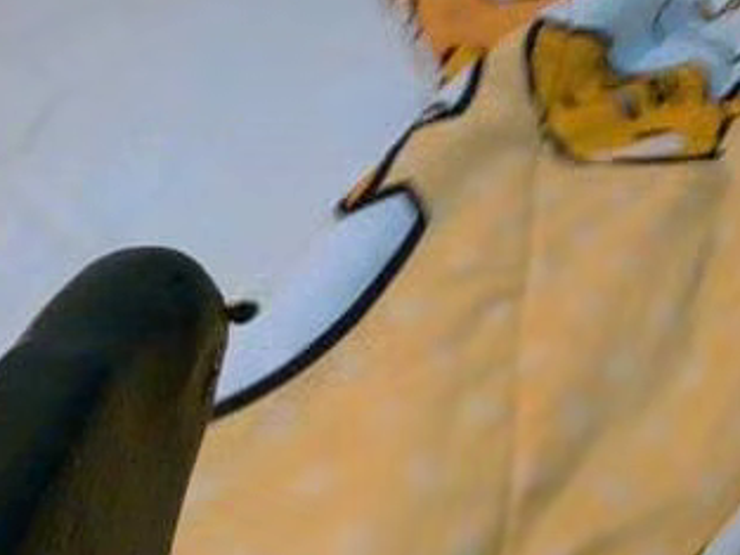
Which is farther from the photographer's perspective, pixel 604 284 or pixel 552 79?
pixel 552 79

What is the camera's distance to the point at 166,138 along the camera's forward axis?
1.784 ft

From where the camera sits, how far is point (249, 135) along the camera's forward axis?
21.19 inches

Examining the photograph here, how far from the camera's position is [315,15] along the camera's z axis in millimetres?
688

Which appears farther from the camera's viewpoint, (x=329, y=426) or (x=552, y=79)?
(x=552, y=79)

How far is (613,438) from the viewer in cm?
29.3

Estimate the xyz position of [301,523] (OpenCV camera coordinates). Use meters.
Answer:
(-0.018, 0.065, 0.263)

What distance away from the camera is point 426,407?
0.945 feet

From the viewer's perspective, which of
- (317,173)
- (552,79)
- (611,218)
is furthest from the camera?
(317,173)

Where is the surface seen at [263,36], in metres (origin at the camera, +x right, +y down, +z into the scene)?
(-0.073, -0.165, 0.663)

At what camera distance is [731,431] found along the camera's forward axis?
0.30 m

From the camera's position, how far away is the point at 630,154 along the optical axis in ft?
1.32

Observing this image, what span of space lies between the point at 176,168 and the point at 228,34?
0.19 meters

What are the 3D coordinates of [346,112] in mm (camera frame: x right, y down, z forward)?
(-14, -95, 557)

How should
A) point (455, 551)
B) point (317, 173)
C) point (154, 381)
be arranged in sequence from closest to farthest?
point (154, 381), point (455, 551), point (317, 173)

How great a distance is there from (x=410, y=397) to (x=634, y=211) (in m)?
0.14

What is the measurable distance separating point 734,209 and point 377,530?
22.3 cm

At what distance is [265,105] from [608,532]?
36.7 cm

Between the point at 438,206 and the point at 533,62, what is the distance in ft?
0.36

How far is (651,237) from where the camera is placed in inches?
14.16

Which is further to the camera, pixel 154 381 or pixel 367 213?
pixel 367 213

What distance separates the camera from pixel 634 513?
27.6 centimetres

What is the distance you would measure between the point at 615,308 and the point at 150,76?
0.39m
